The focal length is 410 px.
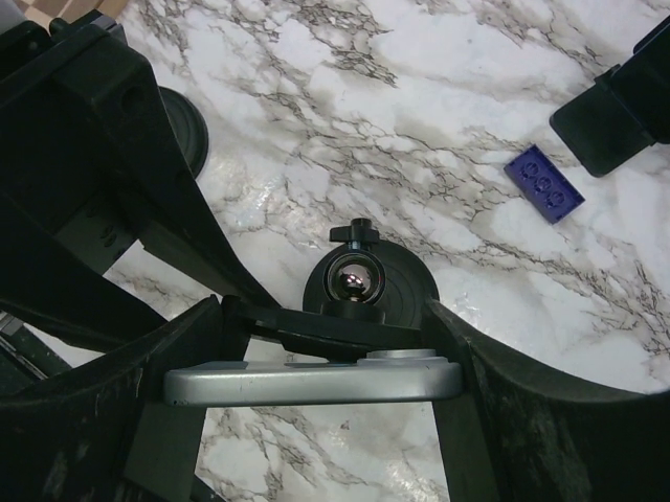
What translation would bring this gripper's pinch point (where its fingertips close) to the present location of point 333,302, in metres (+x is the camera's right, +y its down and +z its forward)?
(0.004, 0.001, 0.021)

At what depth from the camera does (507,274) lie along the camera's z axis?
34.7cm

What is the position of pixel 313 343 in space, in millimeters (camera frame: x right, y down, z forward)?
(-9, 34, 155)

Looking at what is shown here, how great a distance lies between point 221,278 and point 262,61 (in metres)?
0.302

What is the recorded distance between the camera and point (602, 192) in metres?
0.351

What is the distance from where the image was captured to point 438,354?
119 mm

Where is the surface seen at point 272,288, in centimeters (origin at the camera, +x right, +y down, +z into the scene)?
(-5.7, 3.0, 35.8)

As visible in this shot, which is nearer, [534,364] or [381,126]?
[534,364]

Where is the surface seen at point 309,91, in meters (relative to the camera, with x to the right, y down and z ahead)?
(-0.026, -0.151, 0.382)

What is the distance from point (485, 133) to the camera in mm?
365

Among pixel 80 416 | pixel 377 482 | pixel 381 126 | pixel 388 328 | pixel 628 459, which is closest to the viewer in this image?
pixel 628 459

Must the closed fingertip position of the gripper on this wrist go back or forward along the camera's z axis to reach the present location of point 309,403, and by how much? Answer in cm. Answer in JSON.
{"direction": "back", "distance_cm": 6.1}

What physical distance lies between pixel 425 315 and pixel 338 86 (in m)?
0.301

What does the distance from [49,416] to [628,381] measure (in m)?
0.394

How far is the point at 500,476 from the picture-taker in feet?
0.243

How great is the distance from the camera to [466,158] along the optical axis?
14.29 inches

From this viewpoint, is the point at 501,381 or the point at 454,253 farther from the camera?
the point at 454,253

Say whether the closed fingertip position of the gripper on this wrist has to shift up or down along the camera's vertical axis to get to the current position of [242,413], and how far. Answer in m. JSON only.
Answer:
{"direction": "down", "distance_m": 0.115}

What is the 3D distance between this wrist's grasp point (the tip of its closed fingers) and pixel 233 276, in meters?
0.037

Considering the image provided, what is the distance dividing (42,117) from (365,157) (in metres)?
0.288

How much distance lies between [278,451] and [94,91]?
12.32 inches

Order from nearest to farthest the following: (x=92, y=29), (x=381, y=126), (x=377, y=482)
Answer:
(x=92, y=29)
(x=377, y=482)
(x=381, y=126)

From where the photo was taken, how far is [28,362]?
366 mm

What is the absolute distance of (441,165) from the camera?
0.364 meters

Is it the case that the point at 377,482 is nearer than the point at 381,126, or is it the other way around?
the point at 377,482

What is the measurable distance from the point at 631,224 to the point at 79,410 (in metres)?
0.408

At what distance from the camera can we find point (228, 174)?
0.375 metres
